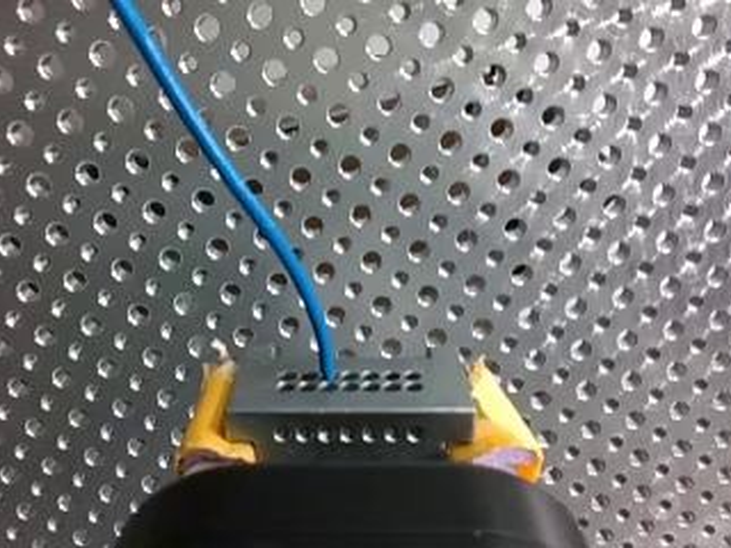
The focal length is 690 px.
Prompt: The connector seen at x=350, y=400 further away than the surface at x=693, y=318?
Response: Nope.

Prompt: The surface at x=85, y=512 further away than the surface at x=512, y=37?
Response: Yep.

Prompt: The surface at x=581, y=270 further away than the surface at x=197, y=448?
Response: Yep.

